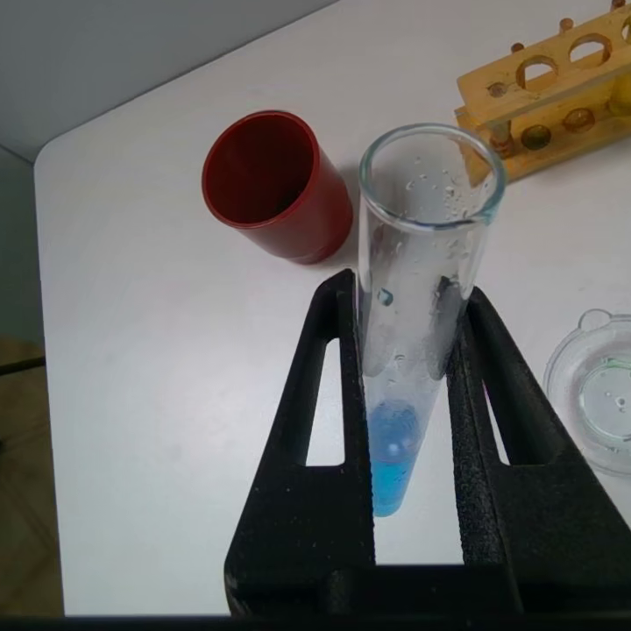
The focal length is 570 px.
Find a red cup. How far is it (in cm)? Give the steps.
Position in the image: (274, 189)
Edges: (232, 125), (318, 261)
Apparent size = sqrt((318 - 232)^2 + (261 - 125)^2) = 161 px
True size: about 10.9 cm
Depth = focal length * true size / apparent size = 570 * 10.9 / 161 = 38.6 cm
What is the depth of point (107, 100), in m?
0.528
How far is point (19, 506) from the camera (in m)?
1.395
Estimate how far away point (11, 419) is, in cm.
146.8
